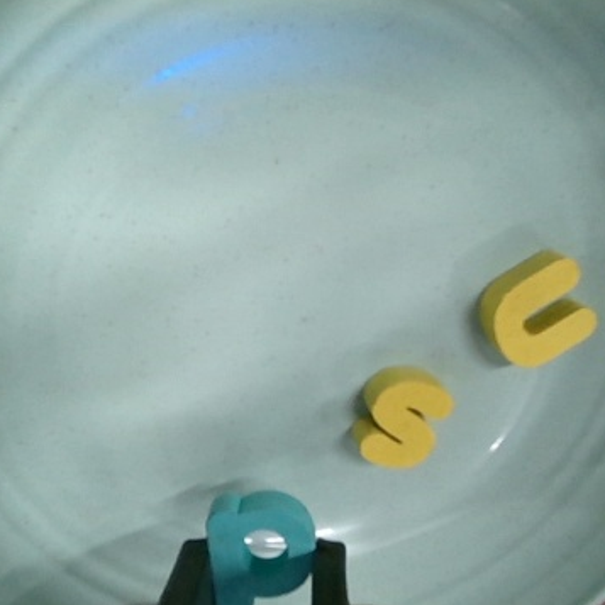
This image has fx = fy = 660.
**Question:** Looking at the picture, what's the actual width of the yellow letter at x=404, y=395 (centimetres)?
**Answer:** 2.0

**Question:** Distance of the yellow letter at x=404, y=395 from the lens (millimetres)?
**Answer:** 160

